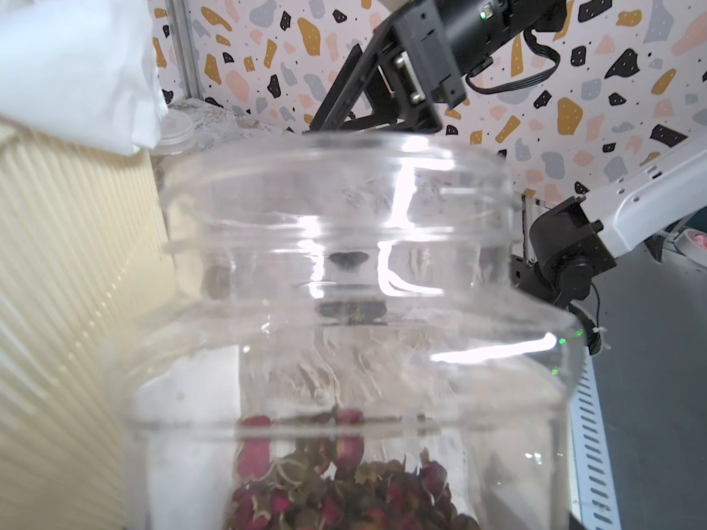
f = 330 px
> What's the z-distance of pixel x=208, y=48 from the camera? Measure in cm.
71.7
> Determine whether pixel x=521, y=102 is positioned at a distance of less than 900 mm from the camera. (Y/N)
Y
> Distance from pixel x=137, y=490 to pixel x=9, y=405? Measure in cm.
7.8
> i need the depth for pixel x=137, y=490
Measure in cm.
5.9
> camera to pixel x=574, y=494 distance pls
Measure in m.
0.324
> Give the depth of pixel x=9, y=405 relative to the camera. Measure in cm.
10.1
